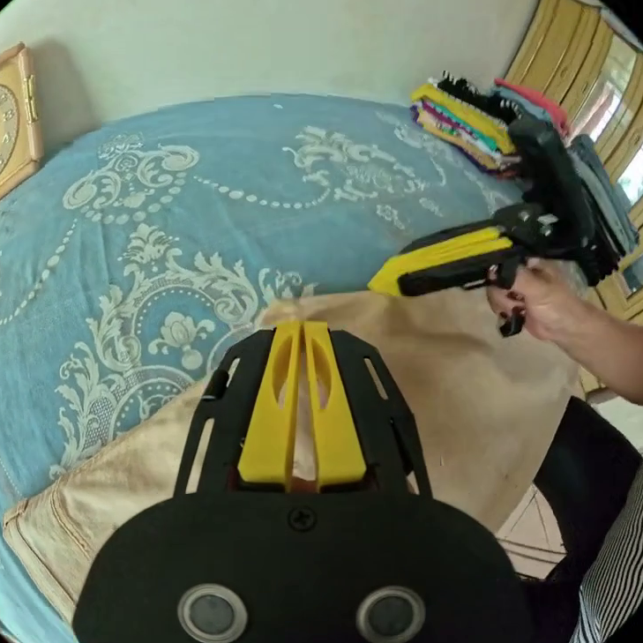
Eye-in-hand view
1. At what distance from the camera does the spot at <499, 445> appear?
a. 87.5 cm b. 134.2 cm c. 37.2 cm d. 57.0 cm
c
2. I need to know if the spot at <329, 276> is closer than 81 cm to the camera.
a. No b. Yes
b
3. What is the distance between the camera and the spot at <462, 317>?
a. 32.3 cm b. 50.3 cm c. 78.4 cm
b
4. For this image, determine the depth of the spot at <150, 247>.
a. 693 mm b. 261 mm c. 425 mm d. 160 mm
c
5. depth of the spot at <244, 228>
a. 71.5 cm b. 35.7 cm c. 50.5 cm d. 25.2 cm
c
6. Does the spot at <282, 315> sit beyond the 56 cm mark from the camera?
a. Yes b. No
b
